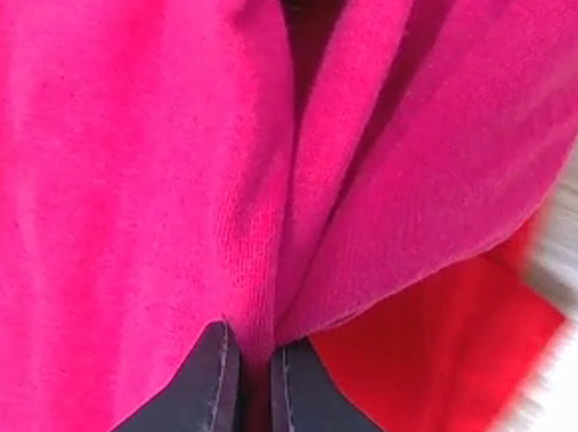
> Depth difference? the spot at x=156, y=2 vs. the spot at x=258, y=261. Roughly is fine.
0.04 metres
> please estimate depth for the spot at x=471, y=8
Roughly is fine.
0.14 metres
> The spot at x=575, y=431 from the spot at x=561, y=146, distance? Roughly is fine.
0.12 metres
> Check whether the spot at x=341, y=140 lies at a greater depth than the spot at x=561, y=146. Reply YES or NO.
NO
> Compute the depth of the spot at x=443, y=176 in camera coordinates. Roughly is fine.
0.14 metres
> What's the camera's distance to the spot at x=575, y=431? Roughly is fine.
0.24 metres
